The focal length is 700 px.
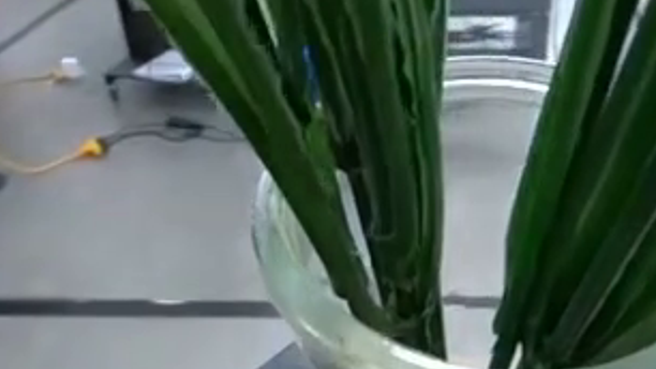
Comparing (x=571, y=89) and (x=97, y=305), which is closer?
(x=571, y=89)

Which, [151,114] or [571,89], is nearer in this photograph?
[571,89]

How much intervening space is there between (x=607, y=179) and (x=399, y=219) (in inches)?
0.91

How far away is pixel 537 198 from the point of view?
0.245ft

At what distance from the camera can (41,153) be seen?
2.930 meters

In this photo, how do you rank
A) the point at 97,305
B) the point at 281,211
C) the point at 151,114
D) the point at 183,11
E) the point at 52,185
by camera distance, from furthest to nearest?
the point at 151,114 > the point at 52,185 > the point at 97,305 > the point at 281,211 > the point at 183,11

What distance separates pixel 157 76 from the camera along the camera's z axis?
3.149 m

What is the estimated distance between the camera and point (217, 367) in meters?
1.854

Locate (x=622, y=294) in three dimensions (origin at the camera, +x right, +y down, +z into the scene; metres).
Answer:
(0.032, 0.012, 0.071)

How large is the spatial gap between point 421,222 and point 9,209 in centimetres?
276.0

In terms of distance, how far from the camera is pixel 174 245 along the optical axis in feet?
7.677

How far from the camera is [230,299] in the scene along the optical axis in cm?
208.3

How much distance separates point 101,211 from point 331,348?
8.542ft

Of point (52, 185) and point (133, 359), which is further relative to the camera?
point (52, 185)

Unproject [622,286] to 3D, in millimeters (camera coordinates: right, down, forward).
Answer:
(32, 11, 71)

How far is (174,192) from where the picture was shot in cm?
264.0

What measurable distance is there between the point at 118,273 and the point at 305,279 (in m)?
2.265

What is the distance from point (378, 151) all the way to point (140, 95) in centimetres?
345.0

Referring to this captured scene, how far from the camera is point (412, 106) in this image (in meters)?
0.073

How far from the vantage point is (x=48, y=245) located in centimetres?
238.2

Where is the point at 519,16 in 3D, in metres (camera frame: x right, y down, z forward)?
(0.822, -0.717, 2.960)

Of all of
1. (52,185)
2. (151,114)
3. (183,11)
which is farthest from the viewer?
(151,114)
